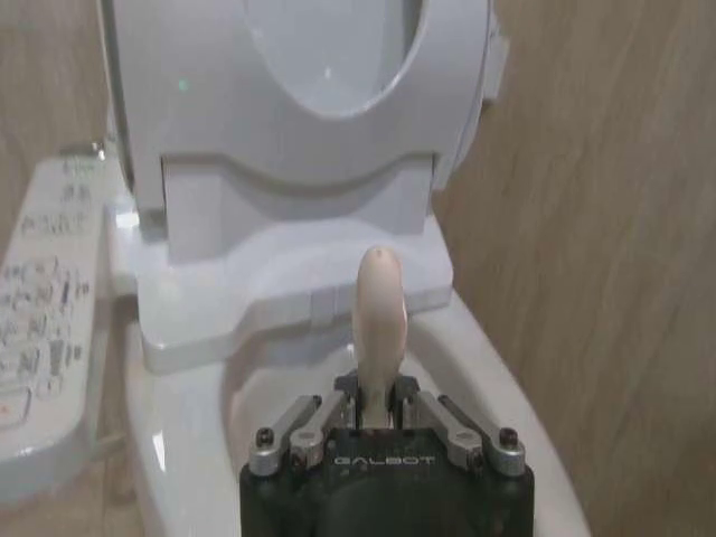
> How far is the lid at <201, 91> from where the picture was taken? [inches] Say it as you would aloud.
twelve inches
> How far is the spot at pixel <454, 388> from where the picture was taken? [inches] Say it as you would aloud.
eighteen inches
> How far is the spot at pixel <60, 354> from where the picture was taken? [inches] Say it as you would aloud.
ten inches
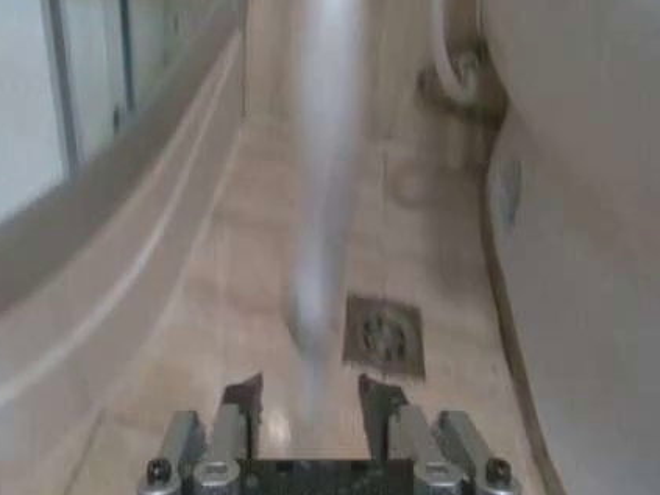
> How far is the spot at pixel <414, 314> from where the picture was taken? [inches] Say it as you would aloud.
twenty-eight inches
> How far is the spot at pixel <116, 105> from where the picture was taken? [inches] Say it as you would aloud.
nineteen inches
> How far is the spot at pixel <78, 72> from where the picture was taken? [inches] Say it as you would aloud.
sixteen inches
